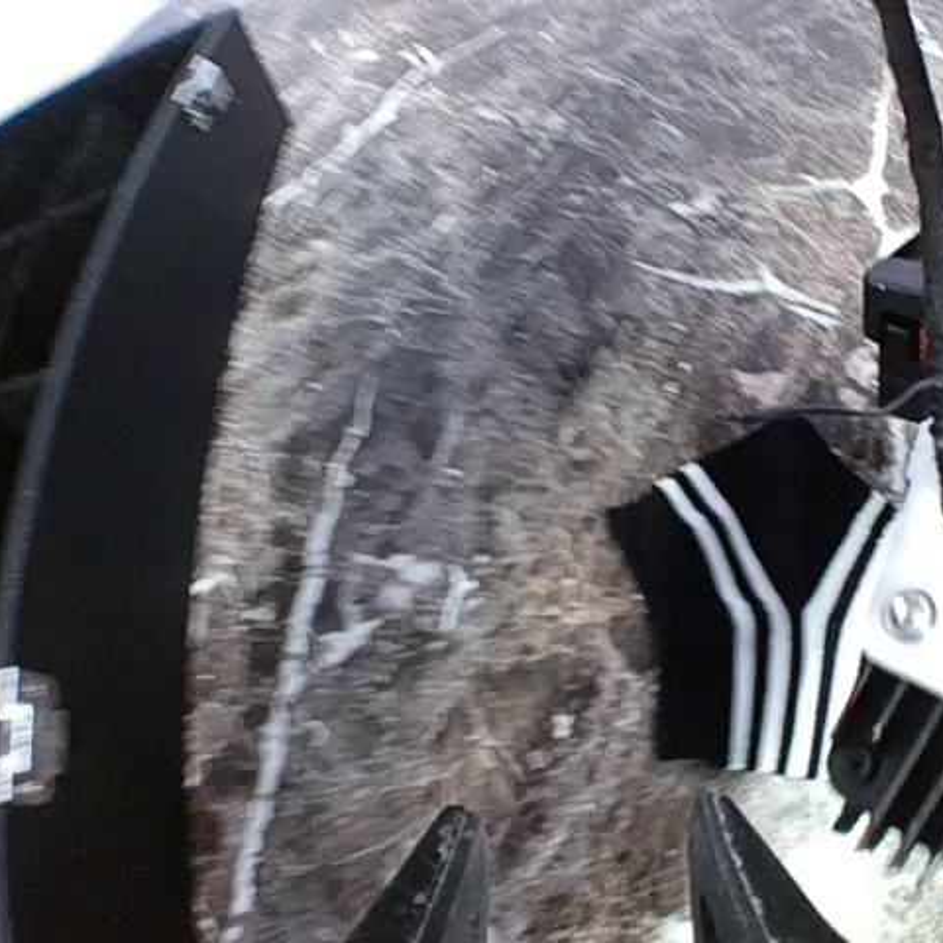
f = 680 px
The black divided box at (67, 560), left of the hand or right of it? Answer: That's left.
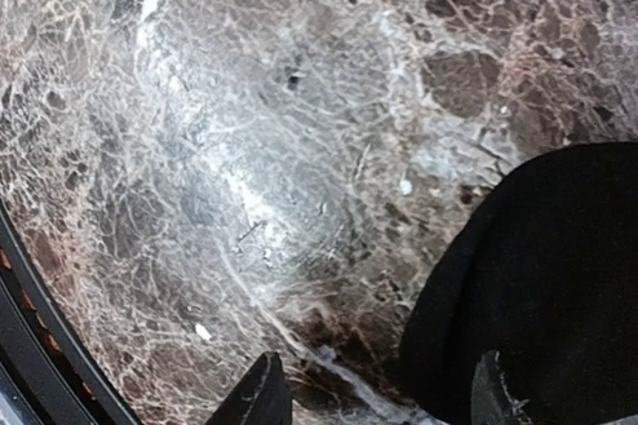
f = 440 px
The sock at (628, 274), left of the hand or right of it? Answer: That's right.
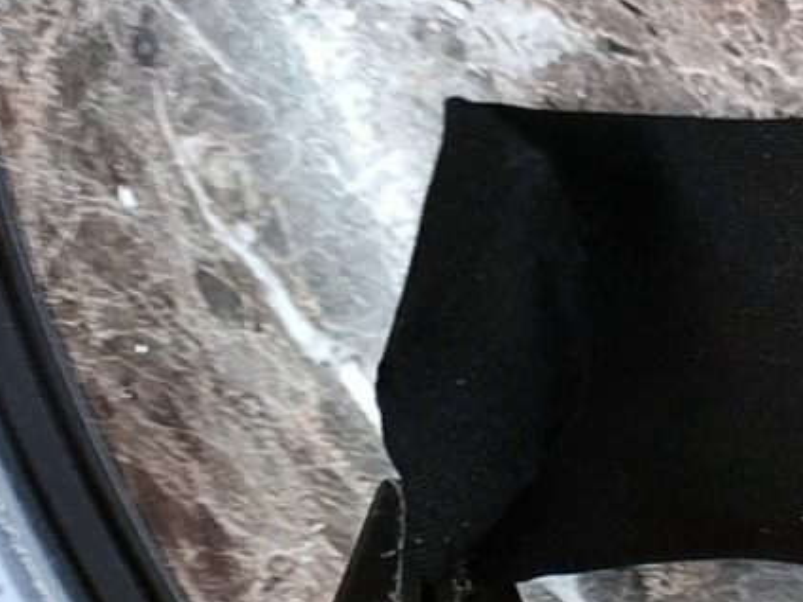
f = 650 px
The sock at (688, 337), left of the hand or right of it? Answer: That's right.
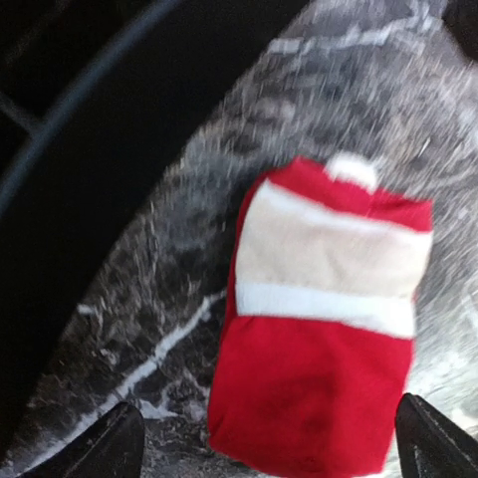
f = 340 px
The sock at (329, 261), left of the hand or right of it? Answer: That's right.
